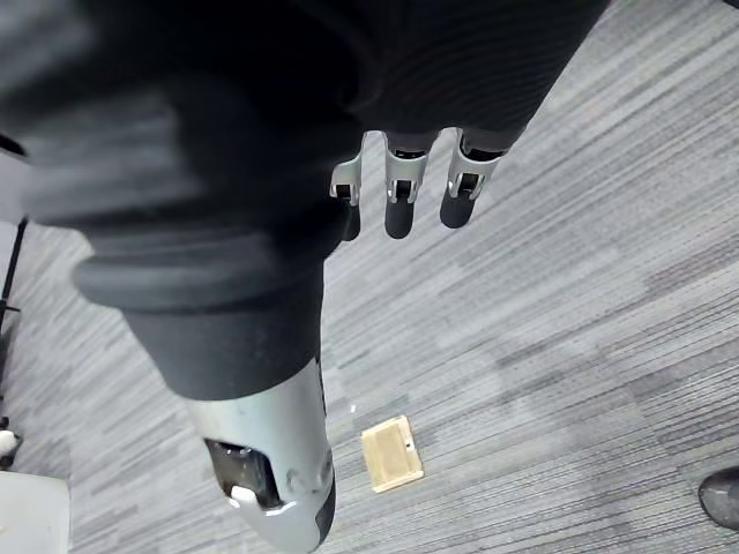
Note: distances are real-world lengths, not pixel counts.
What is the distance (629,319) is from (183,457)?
1.207 m

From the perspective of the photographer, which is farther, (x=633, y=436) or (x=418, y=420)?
(x=418, y=420)

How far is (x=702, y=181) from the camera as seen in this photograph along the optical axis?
0.517 m

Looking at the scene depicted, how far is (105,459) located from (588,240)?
5.860ft

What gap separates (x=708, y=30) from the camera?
55.9 centimetres

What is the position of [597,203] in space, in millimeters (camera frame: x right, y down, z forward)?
(400, -144, 590)

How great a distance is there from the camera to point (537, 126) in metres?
0.684

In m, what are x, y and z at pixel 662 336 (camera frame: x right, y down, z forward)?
(0.433, 0.069, 0.498)

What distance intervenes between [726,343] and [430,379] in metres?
0.431

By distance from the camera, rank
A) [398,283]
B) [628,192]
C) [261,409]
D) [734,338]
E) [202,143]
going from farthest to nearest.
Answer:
[398,283]
[628,192]
[734,338]
[261,409]
[202,143]

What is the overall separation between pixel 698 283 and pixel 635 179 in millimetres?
191

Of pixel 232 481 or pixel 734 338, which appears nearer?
pixel 232 481

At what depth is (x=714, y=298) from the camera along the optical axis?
477mm

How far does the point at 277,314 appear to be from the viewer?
5.5 centimetres

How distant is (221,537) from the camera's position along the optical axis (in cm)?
89.4

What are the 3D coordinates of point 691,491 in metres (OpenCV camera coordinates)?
(0.429, 0.264, 0.441)

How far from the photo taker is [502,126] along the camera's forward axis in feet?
0.271

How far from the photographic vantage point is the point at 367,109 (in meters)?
0.062

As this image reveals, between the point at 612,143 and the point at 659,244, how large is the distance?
0.198m

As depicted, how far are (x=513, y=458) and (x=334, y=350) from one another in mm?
434

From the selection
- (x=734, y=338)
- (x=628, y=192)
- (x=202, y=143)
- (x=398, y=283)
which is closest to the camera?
(x=202, y=143)

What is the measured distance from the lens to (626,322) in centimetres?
52.7

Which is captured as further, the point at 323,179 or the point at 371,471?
the point at 371,471
